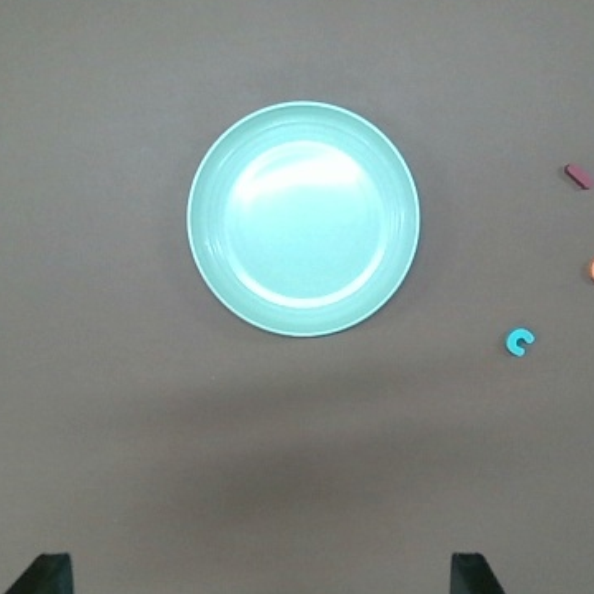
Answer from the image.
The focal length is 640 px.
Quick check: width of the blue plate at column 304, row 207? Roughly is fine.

~20 cm

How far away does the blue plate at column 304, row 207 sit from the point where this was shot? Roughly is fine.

~56 cm

